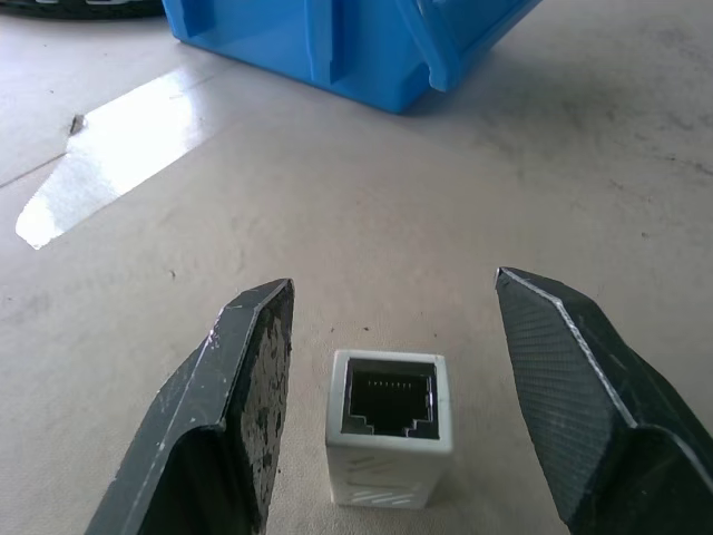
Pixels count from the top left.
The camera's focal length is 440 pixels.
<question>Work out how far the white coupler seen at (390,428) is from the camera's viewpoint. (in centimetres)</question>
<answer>7.5 centimetres</answer>
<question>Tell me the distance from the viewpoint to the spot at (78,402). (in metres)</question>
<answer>0.106 metres</answer>
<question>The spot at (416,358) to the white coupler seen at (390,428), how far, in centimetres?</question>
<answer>1.3 centimetres</answer>
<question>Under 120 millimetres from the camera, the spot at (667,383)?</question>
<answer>yep</answer>
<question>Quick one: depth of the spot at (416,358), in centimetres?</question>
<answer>7.9 centimetres</answer>
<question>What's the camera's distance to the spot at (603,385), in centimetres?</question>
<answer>6.1 centimetres</answer>
